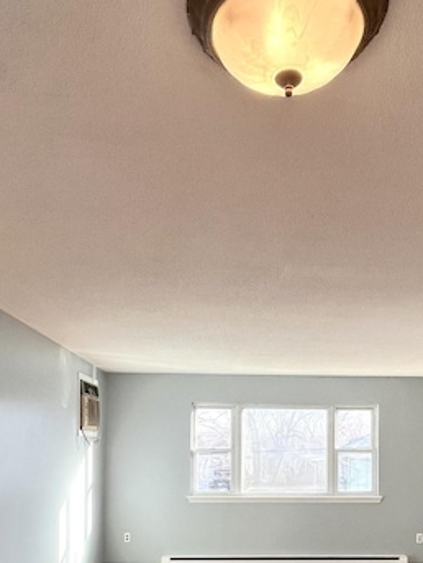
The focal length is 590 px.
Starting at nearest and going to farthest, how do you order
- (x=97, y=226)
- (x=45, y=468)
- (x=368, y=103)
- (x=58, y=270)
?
1. (x=368, y=103)
2. (x=97, y=226)
3. (x=58, y=270)
4. (x=45, y=468)

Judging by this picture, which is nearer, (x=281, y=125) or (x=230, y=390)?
(x=281, y=125)

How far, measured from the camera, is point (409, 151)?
1.70 metres

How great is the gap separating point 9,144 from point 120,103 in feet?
1.29

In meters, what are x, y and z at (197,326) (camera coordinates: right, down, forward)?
(-0.09, 0.35, 4.25)

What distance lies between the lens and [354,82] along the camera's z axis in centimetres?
141

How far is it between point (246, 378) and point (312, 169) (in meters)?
5.43

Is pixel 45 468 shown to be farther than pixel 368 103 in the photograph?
Yes

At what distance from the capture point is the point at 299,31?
3.62ft

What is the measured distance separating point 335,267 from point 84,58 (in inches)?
65.8

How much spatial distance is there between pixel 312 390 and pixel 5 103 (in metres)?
5.96

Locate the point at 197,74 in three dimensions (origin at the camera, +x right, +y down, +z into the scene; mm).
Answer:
(-23, -410, 1418)

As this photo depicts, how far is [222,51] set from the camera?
1.16 m

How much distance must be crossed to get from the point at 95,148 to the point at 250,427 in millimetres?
5653

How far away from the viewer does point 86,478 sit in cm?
588

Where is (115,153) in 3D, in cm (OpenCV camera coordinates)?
(-26, -32, 179)

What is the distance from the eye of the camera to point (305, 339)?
15.2 ft

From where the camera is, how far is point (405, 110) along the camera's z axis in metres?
1.51

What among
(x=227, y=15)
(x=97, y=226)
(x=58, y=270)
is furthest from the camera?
(x=58, y=270)

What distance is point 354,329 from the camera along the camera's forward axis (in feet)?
13.8

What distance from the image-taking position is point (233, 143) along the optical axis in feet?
5.60

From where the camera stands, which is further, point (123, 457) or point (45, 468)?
point (123, 457)

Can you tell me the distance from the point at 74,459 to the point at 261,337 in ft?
7.48
